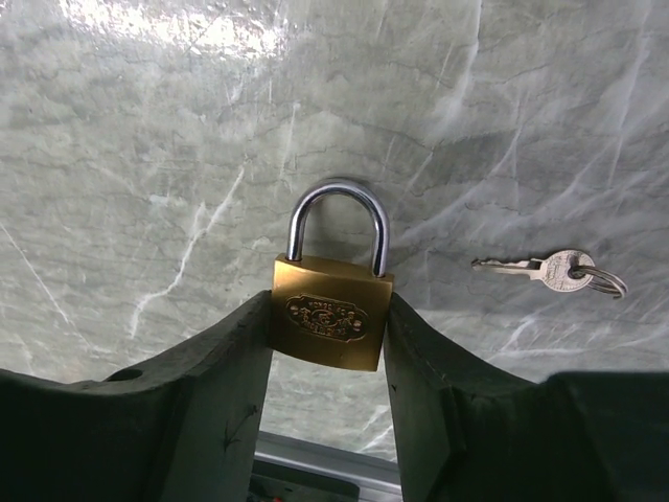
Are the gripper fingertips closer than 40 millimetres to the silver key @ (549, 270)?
No.

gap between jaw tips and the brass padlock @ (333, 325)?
20 millimetres.

